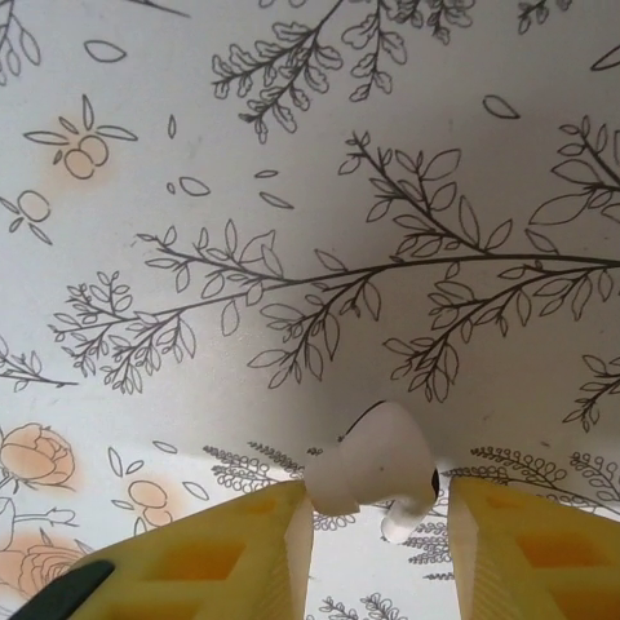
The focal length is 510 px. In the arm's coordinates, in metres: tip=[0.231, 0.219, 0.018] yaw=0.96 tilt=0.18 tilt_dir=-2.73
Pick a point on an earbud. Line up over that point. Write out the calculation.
Earbud: at (384, 461)
Spot straight below the gripper: (381, 500)
Error right in the picture ≈ 0.001 m
Error up in the picture ≈ 0.008 m
Picture right, in the arm's axes = (cos(yaw), sin(yaw)) = (cos(0.96), sin(0.96)) = (0.574, 0.819)
Picture up, in the arm's axes = (-sin(yaw), cos(yaw)) = (-0.819, 0.574)
Move = error right × picture right + error up × picture up = 0.001 × (0.574, 0.819) + 0.008 × (-0.819, 0.574) = (-0.006, 0.005) m
Goal = tip + move = (0.231, 0.219) + (-0.006, 0.005) = (0.225, 0.224) m
Distance to move = √((-0.006)² + 0.005²) = 0.008 m
Lined up already (within 0.02 m)? 0.008 < 0.02, so yes
